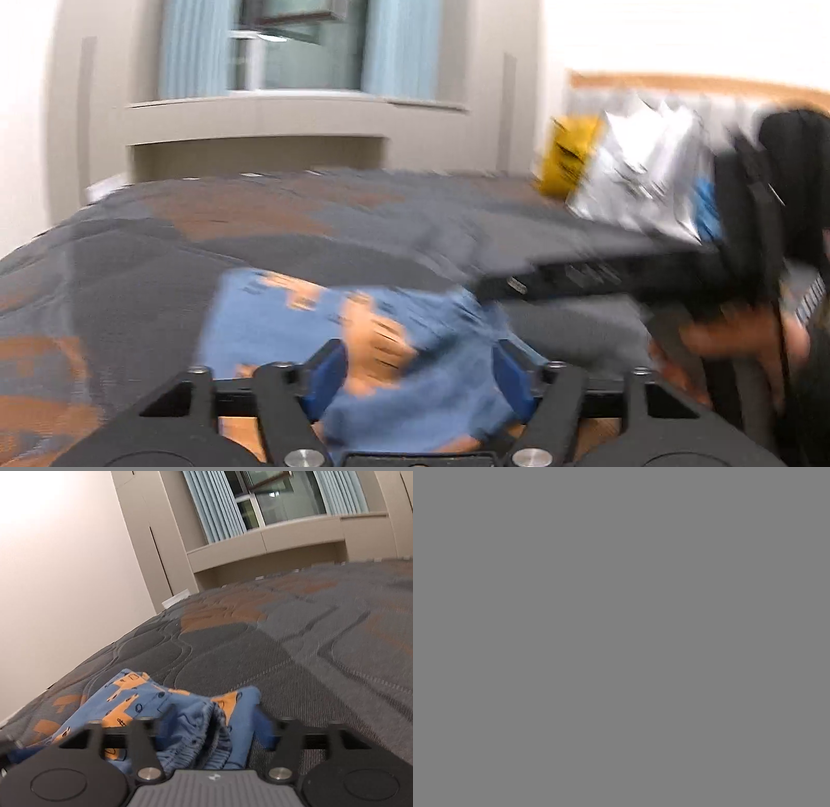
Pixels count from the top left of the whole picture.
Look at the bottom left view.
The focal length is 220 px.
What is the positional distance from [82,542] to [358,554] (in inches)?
89.28

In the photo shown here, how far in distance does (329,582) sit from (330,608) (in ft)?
1.156

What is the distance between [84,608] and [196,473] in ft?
5.985

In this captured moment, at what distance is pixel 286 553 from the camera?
1.921 meters

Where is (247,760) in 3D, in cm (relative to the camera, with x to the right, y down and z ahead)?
(2.8, 8.5, 13.8)

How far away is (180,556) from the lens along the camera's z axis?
6.456ft

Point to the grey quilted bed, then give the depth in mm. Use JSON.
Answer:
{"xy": [333, 657], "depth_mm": 273}

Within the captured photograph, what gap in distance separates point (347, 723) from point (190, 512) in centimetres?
245.4

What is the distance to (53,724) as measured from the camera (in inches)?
13.02

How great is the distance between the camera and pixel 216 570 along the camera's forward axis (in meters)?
2.274

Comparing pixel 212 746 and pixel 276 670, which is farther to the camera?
pixel 276 670

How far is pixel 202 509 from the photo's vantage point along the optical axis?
2124mm

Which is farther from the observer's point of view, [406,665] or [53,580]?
[53,580]

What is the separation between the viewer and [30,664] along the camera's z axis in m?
1.118

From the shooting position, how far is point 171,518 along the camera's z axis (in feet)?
6.042

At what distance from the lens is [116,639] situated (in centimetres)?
180.9

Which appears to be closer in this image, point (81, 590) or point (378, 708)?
point (378, 708)

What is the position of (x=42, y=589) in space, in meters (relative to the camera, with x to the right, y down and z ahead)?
(-1.164, -0.374, 1.242)
